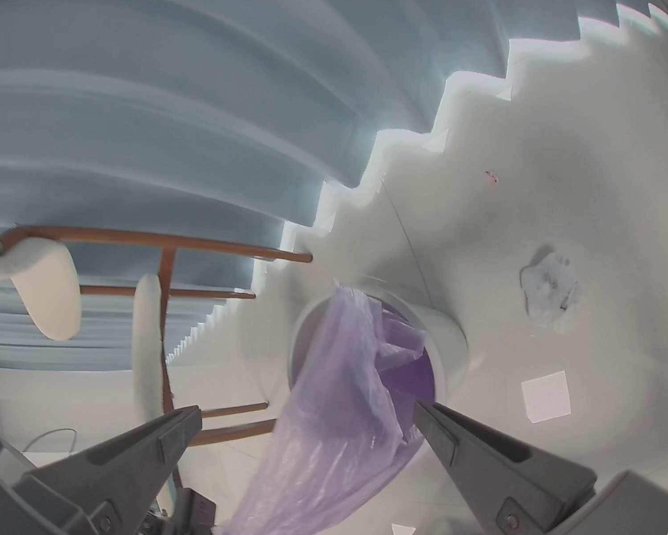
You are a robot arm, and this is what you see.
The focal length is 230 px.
How far off is the spot at <238, 466> from whoever took this picture?
approximately 81.8 centimeters

dist the spot at <496, 230> to the spot at <238, 466>?
approximately 136.5 centimeters

The spot at <126, 126> — depth?
approximately 29.3 centimeters

Report the depth value at the spot at <384, 274>.
approximately 58.0 centimeters

The spot at <262, 346> is how far from the camera?
approximately 83.7 centimeters

What's the spatial distance between the spot at <414, 127> and the spot at <262, 346>?
approximately 85.8 centimeters

